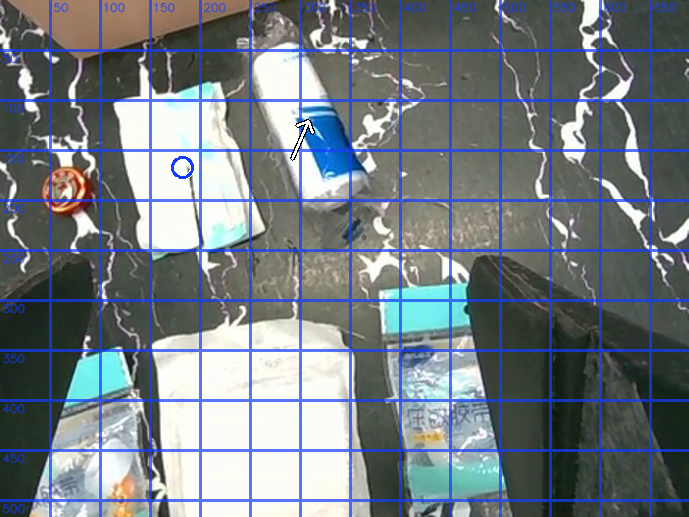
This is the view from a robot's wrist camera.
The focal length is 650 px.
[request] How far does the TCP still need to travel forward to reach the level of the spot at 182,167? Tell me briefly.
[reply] About 0.143 meters, forward only.
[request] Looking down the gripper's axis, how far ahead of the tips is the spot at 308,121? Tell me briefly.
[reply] The spot at 308,121 is 0.139 meters ahead.
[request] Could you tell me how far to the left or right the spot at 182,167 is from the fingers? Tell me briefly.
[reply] Something like 0.058 meters left.
